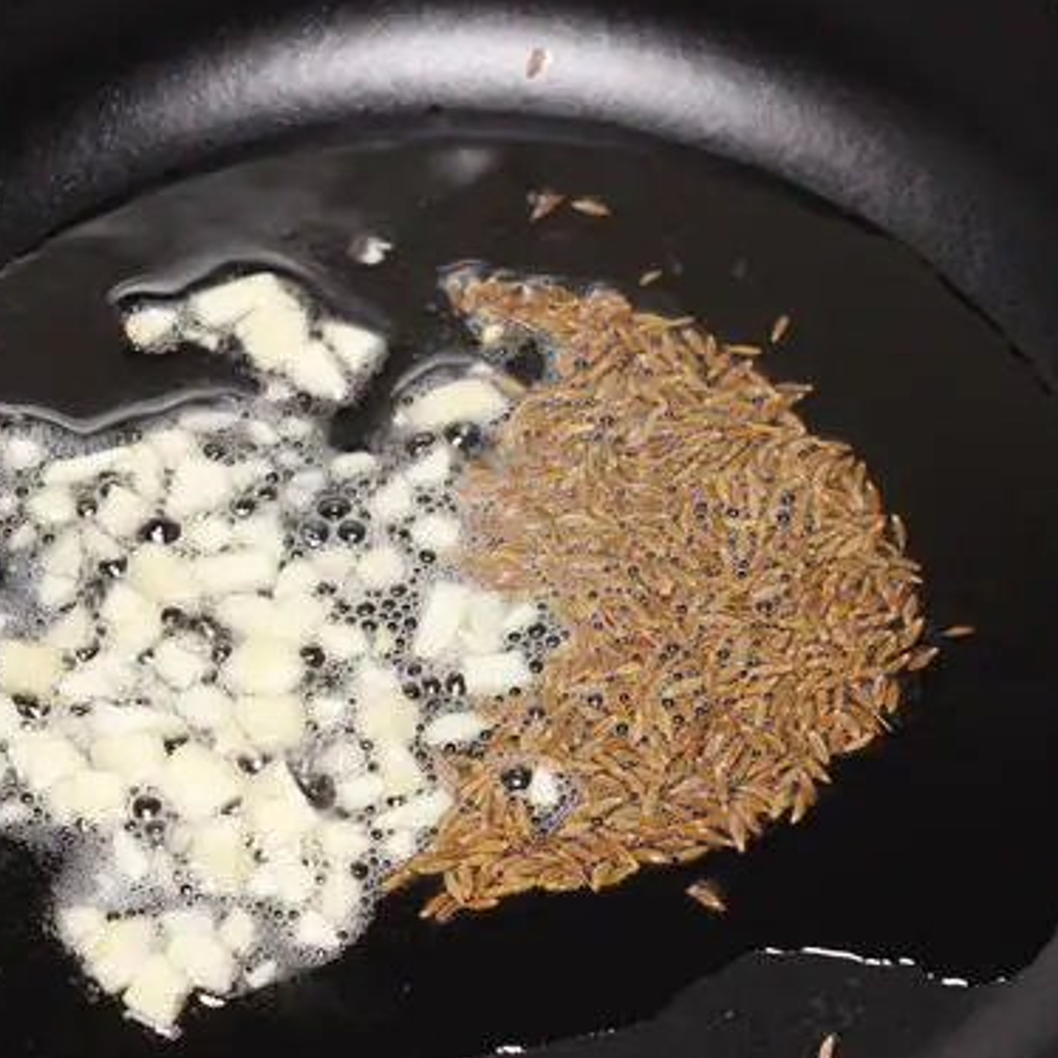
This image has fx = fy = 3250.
- the pile of cumin seeds aperture needed: 6 cm.
- measured distance the pile of cumin seeds located at (663, 603) to the chopped garlic located at (454, 405): 4 cm.
